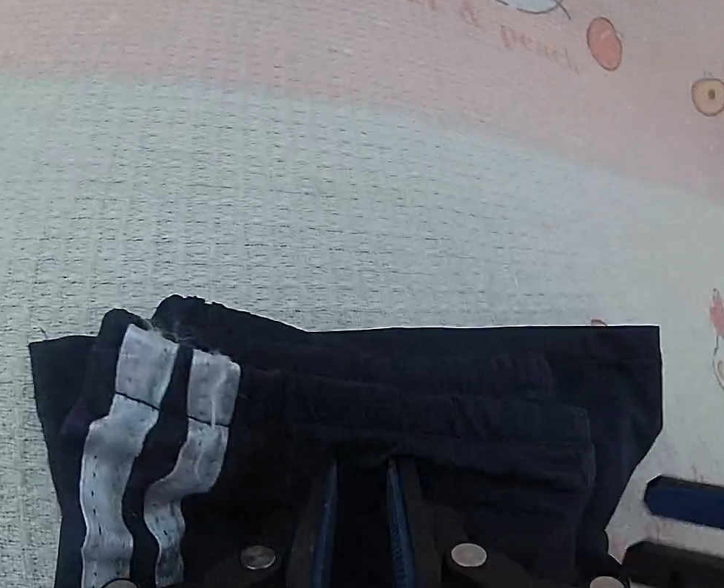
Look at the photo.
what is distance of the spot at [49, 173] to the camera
5.6 in
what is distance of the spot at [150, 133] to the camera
6.6 in
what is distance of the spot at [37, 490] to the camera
4.1 in
